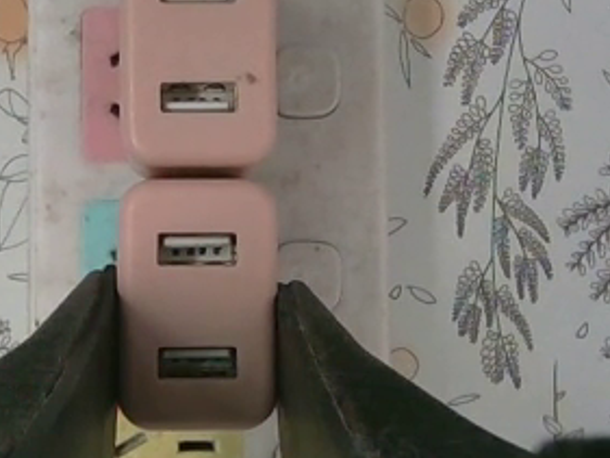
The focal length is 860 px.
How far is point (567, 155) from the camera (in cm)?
22.2
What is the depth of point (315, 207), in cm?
18.6
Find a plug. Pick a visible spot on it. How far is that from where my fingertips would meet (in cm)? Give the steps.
Where the fingertips would meet: at (200, 297), depth ≈ 14.9 cm
Plug: at (198, 239), depth ≈ 13.6 cm
Forward = object depth - fingertip depth = 13.6 - 14.9 = -1.3 cm
Right of the fingertips ≈ 0.0 cm
Down from the fingertips ≈ -1.1 cm
Distance = √(forward² + right² + down²) = √((-1.3)² + 0.0² + (-1.1)²) = 1.7 cm
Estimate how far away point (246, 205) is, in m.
0.136
